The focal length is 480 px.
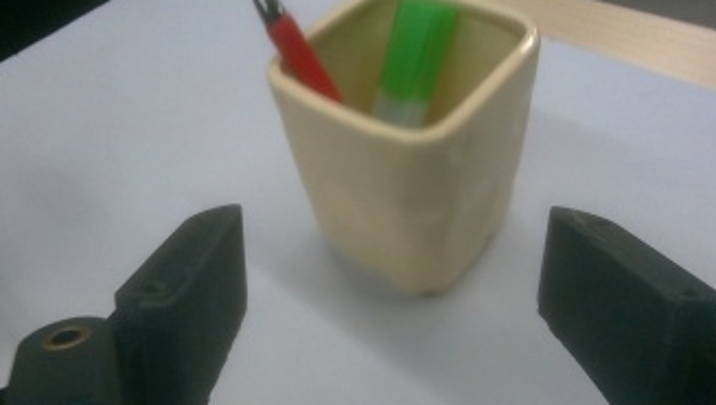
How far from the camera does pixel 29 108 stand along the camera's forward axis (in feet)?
1.23

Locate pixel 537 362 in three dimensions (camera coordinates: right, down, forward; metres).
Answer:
(0.080, 0.071, 0.212)

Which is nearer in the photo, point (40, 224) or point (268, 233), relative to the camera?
point (268, 233)

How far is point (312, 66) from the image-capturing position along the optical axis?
170mm

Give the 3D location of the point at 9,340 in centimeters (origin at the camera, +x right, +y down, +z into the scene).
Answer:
(-18.6, 7.4, 24.9)

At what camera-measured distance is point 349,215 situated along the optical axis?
215mm

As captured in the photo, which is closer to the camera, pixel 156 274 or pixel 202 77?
pixel 156 274

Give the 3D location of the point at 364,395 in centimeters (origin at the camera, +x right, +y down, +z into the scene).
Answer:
(0.3, 8.6, 21.2)

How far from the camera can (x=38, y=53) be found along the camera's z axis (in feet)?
1.40

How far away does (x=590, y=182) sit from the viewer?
0.27m

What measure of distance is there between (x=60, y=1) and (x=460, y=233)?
2.131 ft

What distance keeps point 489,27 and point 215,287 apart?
0.16 metres

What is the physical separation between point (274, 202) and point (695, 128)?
0.830 feet

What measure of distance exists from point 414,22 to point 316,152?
67 millimetres

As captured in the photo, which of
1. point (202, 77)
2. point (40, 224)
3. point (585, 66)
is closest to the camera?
point (40, 224)

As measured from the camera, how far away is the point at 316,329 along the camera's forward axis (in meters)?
0.23

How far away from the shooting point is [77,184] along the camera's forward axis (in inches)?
12.44

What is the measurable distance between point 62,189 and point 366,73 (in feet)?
0.74

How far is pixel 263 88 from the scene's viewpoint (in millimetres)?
354

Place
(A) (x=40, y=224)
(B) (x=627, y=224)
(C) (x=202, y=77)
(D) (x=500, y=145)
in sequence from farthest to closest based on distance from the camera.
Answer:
(C) (x=202, y=77) → (A) (x=40, y=224) → (B) (x=627, y=224) → (D) (x=500, y=145)

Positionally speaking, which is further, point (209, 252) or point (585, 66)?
point (585, 66)

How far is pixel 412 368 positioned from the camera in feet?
0.71

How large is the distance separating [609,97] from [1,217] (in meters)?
0.40
